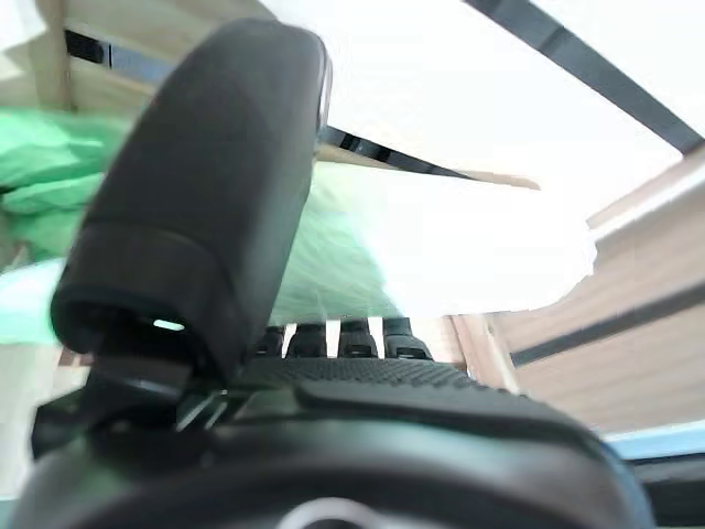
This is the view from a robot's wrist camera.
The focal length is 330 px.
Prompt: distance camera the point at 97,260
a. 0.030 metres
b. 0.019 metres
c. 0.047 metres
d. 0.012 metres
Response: c

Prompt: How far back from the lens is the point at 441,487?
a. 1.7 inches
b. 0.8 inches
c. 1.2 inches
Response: a

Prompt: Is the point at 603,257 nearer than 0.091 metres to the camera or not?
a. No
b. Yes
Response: a

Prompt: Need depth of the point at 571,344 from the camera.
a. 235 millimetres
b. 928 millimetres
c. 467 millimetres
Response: a

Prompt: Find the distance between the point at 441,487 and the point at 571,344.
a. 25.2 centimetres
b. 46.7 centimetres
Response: a

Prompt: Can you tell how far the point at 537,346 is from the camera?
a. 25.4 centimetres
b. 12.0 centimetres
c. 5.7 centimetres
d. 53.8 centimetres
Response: a

